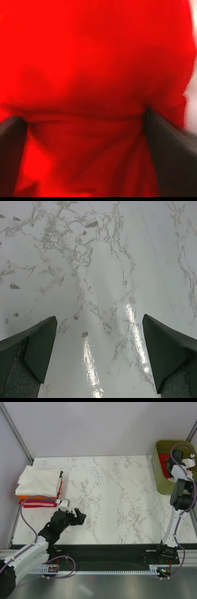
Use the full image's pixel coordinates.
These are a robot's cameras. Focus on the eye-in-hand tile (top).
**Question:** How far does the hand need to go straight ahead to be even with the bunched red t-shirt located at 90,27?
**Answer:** In the gripper's forward direction, the gap from the tips to the bunched red t-shirt located at 90,27 measures 1.9 cm.

